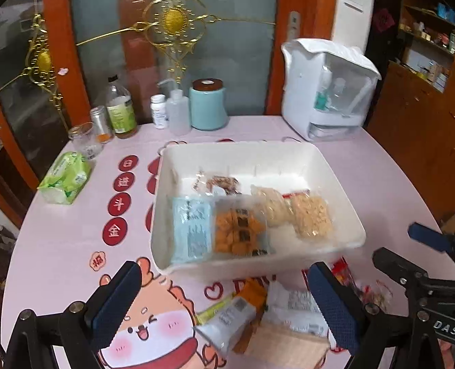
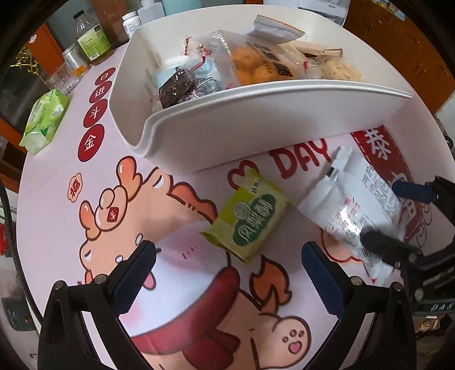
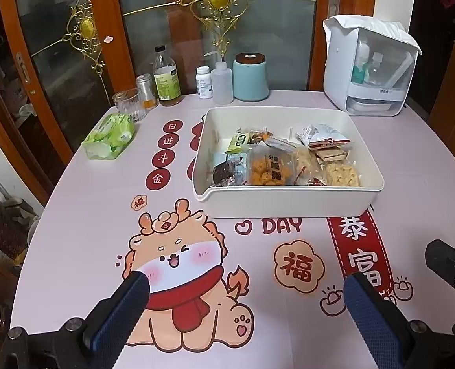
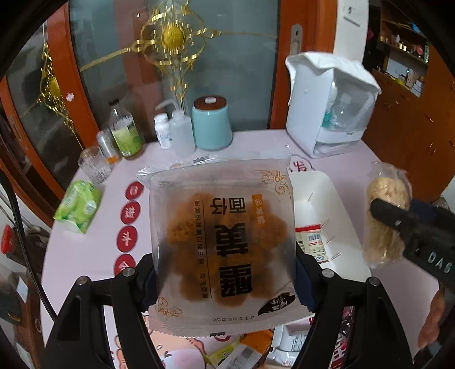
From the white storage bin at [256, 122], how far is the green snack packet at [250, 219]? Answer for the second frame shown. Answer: 6.6 cm
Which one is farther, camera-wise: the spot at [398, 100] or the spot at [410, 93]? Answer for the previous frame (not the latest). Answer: The spot at [410, 93]
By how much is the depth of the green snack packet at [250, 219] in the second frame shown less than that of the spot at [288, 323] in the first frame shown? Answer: 9.4 cm
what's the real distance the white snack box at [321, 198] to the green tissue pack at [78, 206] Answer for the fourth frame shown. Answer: 55.3 cm
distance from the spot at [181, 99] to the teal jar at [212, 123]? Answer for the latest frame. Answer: 14.5 cm
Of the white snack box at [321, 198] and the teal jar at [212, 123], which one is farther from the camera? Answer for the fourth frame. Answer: The teal jar
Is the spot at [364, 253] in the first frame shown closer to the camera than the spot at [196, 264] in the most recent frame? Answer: No
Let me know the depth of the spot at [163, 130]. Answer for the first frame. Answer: 58.1 cm
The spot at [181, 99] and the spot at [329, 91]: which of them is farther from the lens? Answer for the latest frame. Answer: The spot at [181, 99]
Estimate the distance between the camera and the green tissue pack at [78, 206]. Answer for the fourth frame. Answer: 31.6 cm
